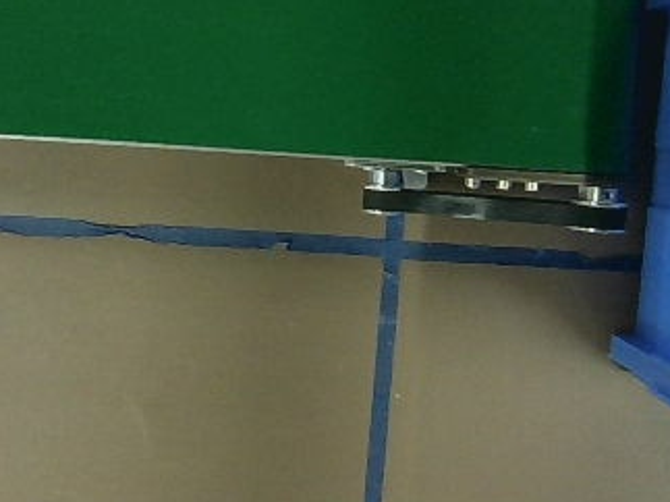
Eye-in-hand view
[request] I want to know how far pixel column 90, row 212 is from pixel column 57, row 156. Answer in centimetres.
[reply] ~3 centimeters
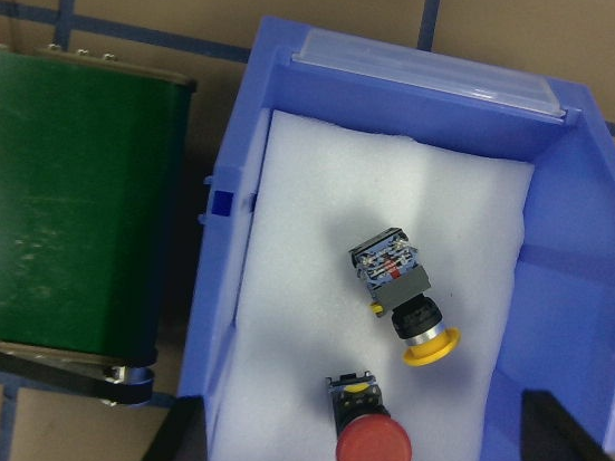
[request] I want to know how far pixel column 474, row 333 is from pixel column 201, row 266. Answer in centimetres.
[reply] ~20 centimeters
